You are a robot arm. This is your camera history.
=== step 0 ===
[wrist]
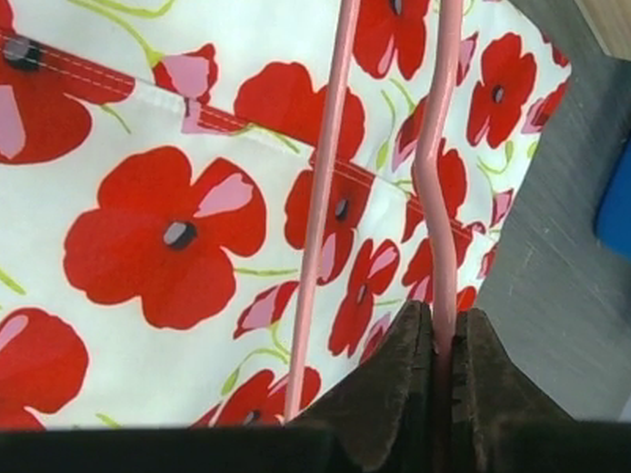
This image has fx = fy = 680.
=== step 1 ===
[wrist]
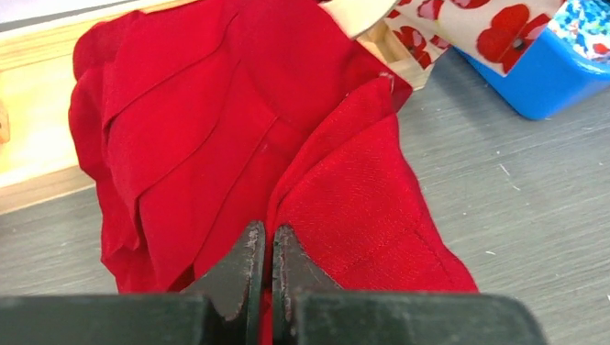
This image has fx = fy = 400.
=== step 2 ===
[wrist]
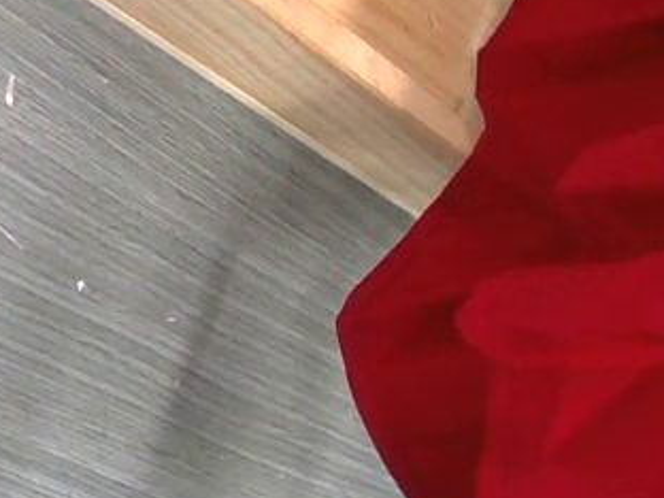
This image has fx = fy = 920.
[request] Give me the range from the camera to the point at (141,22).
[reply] About 295 millimeters
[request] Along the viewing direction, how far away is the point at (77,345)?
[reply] About 293 millimeters
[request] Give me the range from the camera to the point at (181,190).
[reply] About 314 millimeters
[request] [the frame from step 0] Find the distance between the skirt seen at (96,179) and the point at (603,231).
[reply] About 404 millimeters
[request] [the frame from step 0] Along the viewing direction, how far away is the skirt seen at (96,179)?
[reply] About 229 millimeters
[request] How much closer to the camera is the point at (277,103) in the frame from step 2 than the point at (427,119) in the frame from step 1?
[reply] 211 millimeters
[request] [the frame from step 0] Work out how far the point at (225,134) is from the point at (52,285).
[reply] About 72 millimeters
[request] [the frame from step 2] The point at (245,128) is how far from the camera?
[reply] About 330 millimeters
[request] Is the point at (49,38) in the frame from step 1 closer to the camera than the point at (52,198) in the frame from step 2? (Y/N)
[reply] N
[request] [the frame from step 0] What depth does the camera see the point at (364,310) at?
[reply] About 347 millimeters
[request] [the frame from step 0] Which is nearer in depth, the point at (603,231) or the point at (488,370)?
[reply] The point at (488,370)
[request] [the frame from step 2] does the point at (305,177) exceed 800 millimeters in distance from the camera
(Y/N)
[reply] N
